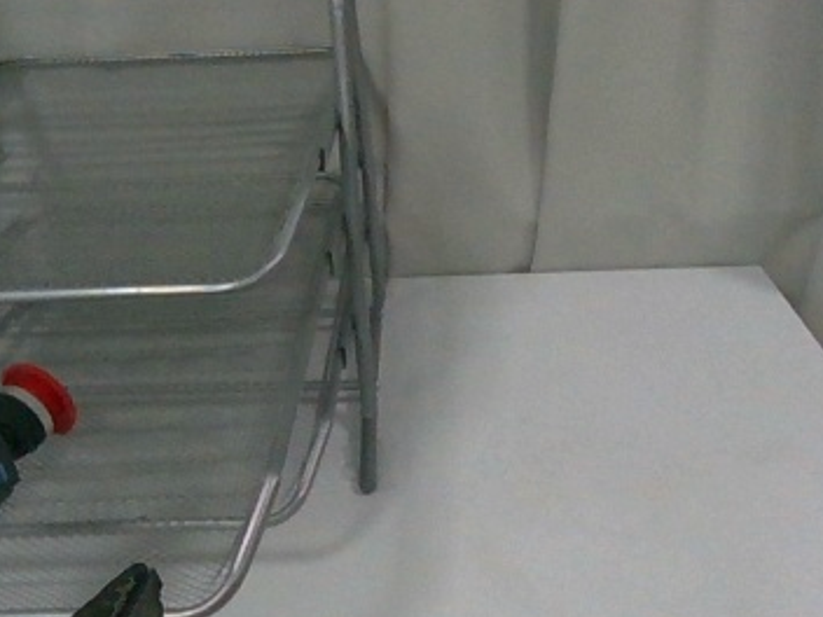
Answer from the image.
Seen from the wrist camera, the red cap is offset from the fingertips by 18.1 centimetres to the left.
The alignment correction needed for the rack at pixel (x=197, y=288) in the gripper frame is 10.8 centimetres to the left and 10.4 centimetres down.
